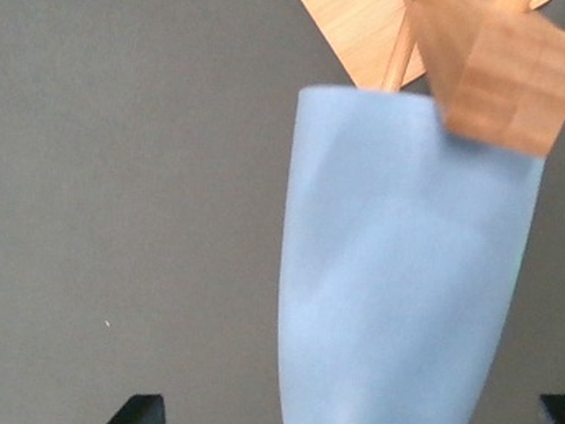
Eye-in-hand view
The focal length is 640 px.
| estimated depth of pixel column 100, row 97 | 50.3 centimeters. |
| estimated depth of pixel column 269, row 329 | 59.0 centimeters. |
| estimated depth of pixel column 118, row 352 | 61.8 centimeters. |
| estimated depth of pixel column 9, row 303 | 60.4 centimeters. |
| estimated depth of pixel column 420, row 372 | 16.8 centimeters. |
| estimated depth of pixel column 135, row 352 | 61.6 centimeters. |
